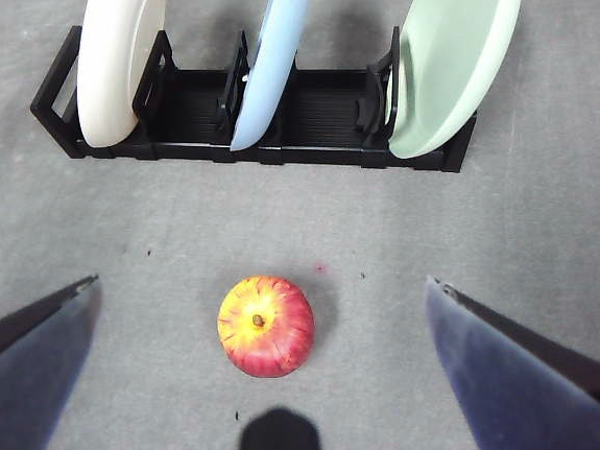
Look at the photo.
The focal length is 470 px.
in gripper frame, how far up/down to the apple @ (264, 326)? down by 13.2cm
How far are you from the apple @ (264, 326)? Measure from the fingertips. about 20.8cm
